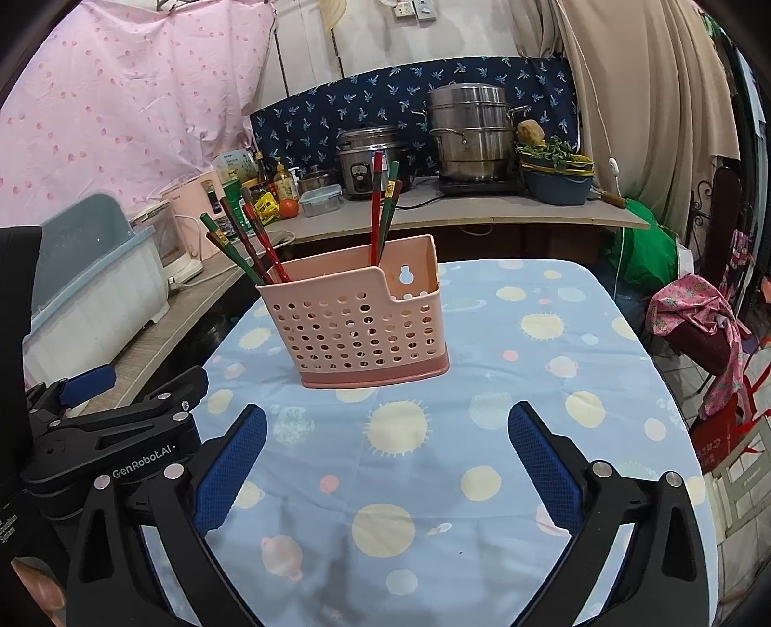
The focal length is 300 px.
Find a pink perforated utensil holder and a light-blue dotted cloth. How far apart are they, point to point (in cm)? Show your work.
Pink perforated utensil holder: pixel (354, 323), depth ≈ 29.9 cm
Light-blue dotted cloth: pixel (389, 506), depth ≈ 22.5 cm
Gap in the image plane ≈ 16.2 cm
Depth gap = 29.9 − 22.5 = 7.4 cm
Distance = √(gap in the image plane² + depth gap²) = √(16.2² + 7.4²) = 17.8 cm
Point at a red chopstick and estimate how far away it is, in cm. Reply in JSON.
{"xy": [378, 155], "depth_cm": 24.8}
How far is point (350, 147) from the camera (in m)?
0.903
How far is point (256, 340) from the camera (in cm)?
47.6
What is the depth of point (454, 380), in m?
0.325
